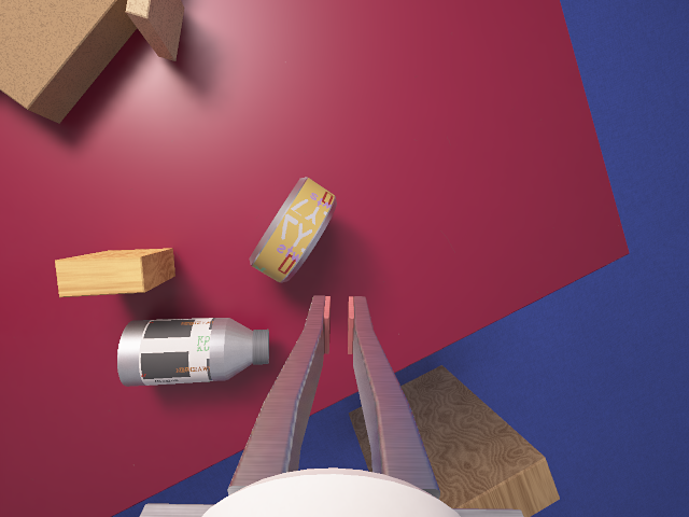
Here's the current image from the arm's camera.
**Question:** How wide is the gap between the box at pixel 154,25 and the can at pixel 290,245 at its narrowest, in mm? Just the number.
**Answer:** 142

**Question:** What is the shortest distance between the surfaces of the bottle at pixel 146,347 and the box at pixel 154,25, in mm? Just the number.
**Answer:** 217

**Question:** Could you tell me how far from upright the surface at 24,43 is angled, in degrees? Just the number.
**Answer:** 90

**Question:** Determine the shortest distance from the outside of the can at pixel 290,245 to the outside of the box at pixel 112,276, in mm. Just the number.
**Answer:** 69

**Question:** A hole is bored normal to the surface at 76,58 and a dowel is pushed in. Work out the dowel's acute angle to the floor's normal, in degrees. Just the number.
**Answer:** 89

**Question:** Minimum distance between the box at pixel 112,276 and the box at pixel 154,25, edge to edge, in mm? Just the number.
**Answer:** 159

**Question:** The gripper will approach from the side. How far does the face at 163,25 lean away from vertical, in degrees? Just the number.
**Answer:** 0

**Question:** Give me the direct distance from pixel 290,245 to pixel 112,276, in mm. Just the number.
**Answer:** 121

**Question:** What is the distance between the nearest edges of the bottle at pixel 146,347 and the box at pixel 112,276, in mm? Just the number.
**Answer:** 32

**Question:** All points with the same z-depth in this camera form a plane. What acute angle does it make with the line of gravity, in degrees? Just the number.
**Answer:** 78

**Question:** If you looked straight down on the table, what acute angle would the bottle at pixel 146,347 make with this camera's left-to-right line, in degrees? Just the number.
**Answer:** 1

